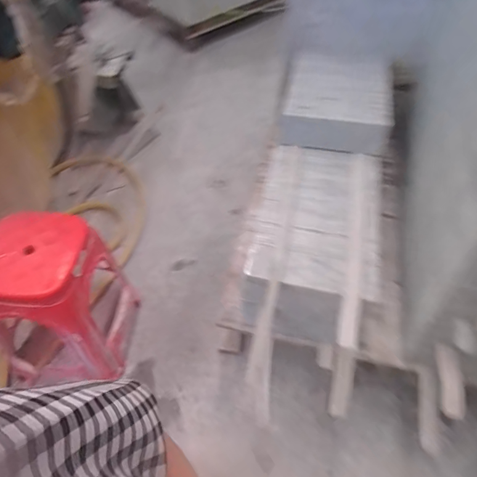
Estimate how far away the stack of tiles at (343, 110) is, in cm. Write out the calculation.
Edge pixels: (281, 104), (393, 104)
Physical span ≈ 37.6 cm
Span in the image = 393 − 281 = 112 px
Focal length ≈ 400 px
Depth = focal length × physical span ÷ span in the image = 400 × 37.6 ÷ 112 = 134.3 cm
